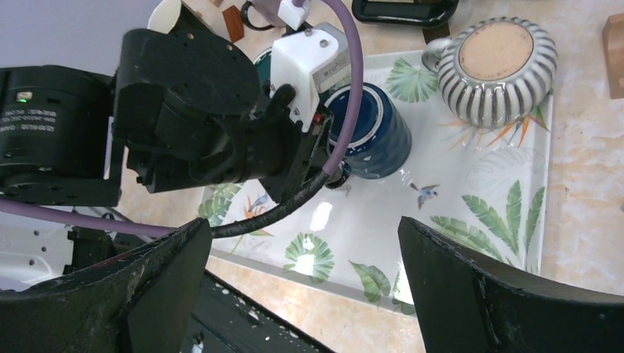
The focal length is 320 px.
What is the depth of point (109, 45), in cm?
69.5
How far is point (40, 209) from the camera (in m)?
0.182
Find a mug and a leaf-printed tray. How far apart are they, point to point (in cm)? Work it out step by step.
Mug: pixel (492, 64), depth ≈ 28.1 cm
Leaf-printed tray: pixel (466, 185), depth ≈ 33.7 cm
Gap in the image plane ≈ 11.0 cm
Depth gap = 33.7 - 28.1 = 5.6 cm
Straight-line distance = √(gap in the image plane² + depth gap²) = √(11.0² + 5.6²) = 12.3 cm
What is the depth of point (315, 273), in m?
0.394
